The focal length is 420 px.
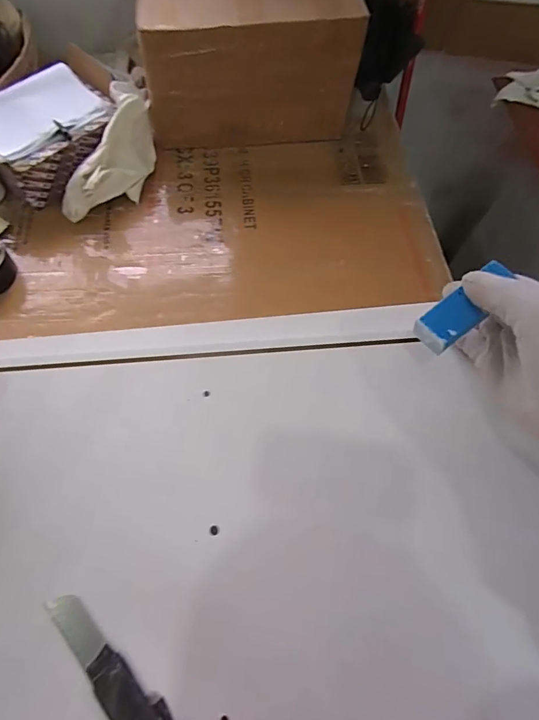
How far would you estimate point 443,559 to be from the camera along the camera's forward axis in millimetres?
275

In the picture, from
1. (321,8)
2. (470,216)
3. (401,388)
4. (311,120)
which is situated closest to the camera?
(401,388)

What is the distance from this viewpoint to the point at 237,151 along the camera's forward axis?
85.7 cm

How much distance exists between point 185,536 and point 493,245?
1.399m

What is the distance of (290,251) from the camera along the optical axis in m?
0.760

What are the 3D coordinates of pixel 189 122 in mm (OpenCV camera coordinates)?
(-155, -455, 787)

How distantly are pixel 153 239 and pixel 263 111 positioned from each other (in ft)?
1.087

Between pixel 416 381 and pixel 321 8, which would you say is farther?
pixel 321 8

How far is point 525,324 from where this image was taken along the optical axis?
10.05 inches

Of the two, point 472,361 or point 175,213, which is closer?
point 472,361

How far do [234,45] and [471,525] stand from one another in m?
0.762

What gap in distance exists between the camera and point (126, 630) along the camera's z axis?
9.49 inches

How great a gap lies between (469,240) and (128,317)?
123.1 centimetres

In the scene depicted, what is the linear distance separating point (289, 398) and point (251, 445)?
0.046 metres

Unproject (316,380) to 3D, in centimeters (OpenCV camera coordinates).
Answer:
(3.5, 1.6, 32.7)

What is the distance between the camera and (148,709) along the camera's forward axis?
0.728ft

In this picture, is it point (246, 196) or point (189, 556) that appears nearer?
point (189, 556)

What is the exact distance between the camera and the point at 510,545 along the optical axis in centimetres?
28.2

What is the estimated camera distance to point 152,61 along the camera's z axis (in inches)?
26.47

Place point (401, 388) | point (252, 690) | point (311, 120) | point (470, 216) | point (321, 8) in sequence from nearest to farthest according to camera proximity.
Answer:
point (252, 690), point (401, 388), point (321, 8), point (311, 120), point (470, 216)

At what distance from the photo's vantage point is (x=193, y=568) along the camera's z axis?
261 millimetres

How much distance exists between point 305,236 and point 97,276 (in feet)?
1.242

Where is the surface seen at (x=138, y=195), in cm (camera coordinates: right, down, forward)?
(-24.8, -30.9, 76.9)
